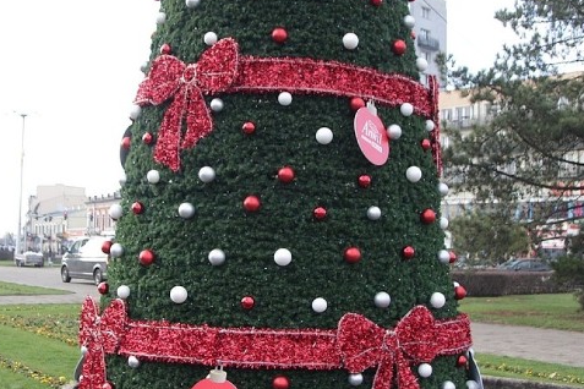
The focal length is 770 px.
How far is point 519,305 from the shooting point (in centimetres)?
2710

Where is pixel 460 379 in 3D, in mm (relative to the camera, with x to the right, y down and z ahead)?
(1261, 1386, 5831)

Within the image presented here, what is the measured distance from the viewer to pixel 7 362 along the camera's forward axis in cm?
1081

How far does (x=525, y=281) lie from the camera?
1320 inches

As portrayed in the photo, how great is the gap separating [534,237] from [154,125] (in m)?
18.1

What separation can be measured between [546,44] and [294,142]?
19599mm

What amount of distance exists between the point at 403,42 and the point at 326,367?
248 cm

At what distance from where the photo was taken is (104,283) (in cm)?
617

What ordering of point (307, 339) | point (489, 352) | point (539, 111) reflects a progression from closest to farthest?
point (307, 339)
point (489, 352)
point (539, 111)

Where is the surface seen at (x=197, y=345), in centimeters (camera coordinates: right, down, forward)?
(-63, 101, 516)

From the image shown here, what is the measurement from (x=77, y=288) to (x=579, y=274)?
18568 millimetres

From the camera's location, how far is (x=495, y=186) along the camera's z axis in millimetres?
22310

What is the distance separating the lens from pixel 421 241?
5651mm

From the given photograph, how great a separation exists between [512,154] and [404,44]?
679 inches

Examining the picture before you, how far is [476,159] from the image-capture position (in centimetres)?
2228

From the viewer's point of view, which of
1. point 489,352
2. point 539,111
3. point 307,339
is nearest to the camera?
point 307,339

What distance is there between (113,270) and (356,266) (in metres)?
1.90

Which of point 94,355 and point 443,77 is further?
point 443,77

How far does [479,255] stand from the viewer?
21.8 metres

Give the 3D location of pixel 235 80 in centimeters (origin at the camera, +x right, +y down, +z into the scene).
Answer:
(-39, -79, 537)

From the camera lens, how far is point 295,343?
5064mm

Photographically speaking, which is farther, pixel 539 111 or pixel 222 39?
pixel 539 111

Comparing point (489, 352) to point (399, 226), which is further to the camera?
point (489, 352)
